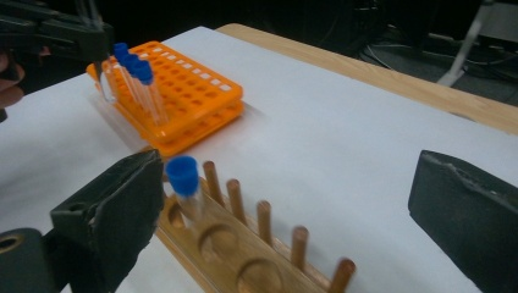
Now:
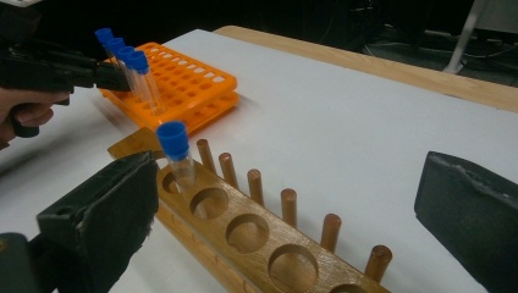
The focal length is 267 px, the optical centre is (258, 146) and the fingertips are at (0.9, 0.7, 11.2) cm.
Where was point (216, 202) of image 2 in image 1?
[224, 237]
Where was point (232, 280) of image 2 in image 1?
out of view
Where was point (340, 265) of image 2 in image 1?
out of view
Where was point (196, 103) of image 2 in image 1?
[201, 114]
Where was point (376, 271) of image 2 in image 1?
out of view
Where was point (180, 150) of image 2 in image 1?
[188, 188]
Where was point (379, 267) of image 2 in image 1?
out of view
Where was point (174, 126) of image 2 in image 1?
[183, 162]
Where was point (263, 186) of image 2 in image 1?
[272, 216]
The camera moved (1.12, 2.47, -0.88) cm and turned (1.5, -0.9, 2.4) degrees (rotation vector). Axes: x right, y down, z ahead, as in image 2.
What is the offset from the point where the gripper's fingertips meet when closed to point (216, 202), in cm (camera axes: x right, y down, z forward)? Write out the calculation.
Same point in image 1: (224, 237)
Lens distortion: small
With the camera's turn undone = (224, 237) rotated by (-1.5, 0.9, -2.4) degrees = (232, 246)
Shift in y = 246 − 202 = 44 px
Pixels from centre = 246 − 146 = 100 px
Depth = (focal length × move down − pixels from centre × move ahead) ÷ shift = (267 × 2.47 − 100 × (-0.88)) ÷ 44 = (659.49 − (-88)) ÷ 44 = 747.49 ÷ 44 = 17.0 cm
Right of the camera = (x − centre x) × depth ÷ focal length = (216 − 258) × 17.0 ÷ 267 = -2.7 cm
Down from the camera = (y − centre y) × depth ÷ focal length = (202 − 146) × 17.0 ÷ 267 = 3.6 cm
Offset = (right, down, depth) − fingertips = (-2.7, 3.6, 17.0) − (0.9, 0.7, 11.2) = (-3.6, 2.9, 5.8) cm
Between the fingers? no
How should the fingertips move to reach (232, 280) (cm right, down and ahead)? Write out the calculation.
Same point in image 1: out of view, so can't triangulate
Depth by eye ≈ 19.0 cm
Right of the camera = (x − centre x) × depth ÷ focal length = (232 − 258) × 19.0 ÷ 267 = -1.9 cm
Down from the camera = (y − centre y) × depth ÷ focal length = (280 − 146) × 19.0 ÷ 267 = 9.5 cm
Offset = (right, down, depth) − fingertips = (-1.9, 9.5, 19.0) − (0.9, 0.7, 11.2) = (-2.8, 8.8, 7.8) cm
Between the fingers? no
